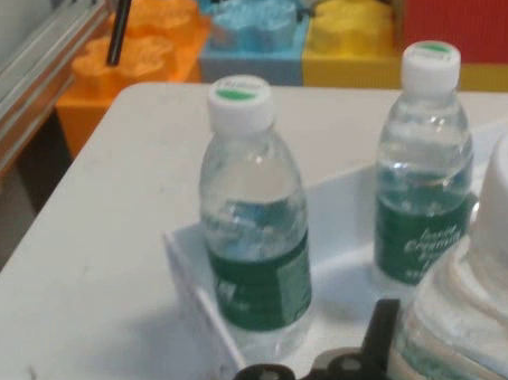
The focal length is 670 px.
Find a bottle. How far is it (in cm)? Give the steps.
Pixel: (253, 200)
Opposite edges: (202, 221), (306, 215)
Size in pixels = sqrt((306 - 202)^2 + (221 - 215)^2) = 104 px
Physical size ≈ 5.6 cm
Distance from the camera = focal length * physical size / size in pixels = 670 * 5.6 / 104 = 36.1 cm
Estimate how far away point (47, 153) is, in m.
0.975
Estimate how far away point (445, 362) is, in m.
0.143
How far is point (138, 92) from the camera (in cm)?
70.7
